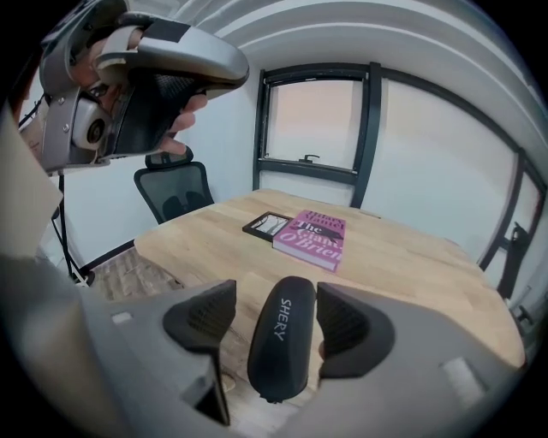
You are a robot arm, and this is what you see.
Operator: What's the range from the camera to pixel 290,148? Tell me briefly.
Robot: I'd estimate 104.9 cm.
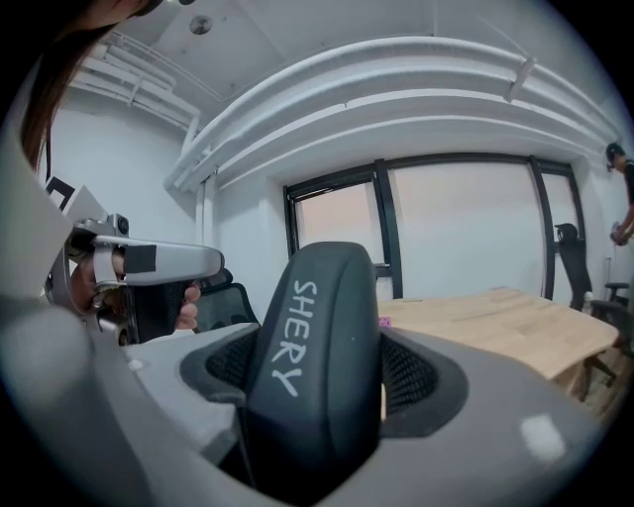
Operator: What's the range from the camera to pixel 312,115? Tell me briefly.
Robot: I'd estimate 88.8 cm.
